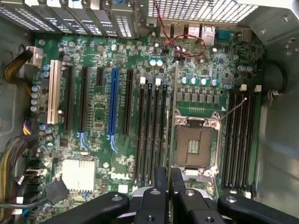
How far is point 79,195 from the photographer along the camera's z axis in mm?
333

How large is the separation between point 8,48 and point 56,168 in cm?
16.8

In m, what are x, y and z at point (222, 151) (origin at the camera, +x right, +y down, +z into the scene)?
(0.103, 0.056, 0.337)

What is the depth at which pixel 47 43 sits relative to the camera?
32.0cm

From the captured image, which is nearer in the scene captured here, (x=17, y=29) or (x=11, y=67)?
(x=11, y=67)

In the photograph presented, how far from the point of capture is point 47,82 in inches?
12.60

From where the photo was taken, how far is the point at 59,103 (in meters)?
0.325

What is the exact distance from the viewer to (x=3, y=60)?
26.9 centimetres

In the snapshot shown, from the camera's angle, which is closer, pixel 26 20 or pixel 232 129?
pixel 26 20

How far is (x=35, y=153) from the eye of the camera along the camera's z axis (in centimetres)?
32.7

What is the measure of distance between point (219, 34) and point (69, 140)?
0.825 ft

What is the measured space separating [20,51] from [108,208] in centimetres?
28.0

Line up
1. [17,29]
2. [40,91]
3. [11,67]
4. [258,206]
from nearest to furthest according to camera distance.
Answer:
[258,206]
[11,67]
[17,29]
[40,91]

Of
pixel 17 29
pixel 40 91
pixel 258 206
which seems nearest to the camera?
pixel 258 206

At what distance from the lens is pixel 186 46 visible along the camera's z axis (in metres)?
0.325

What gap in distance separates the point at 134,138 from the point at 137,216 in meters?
0.244

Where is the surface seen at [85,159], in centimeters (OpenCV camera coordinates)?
(-8.9, 6.6, 33.1)

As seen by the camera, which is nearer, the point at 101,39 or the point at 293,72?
the point at 293,72

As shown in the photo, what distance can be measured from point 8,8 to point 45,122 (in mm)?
149

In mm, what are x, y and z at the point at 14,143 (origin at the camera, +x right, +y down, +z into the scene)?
(-146, 34, 252)

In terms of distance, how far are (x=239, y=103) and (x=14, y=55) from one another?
0.987 ft

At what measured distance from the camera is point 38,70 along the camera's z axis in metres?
0.322

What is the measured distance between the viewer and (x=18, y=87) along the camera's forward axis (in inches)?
11.86
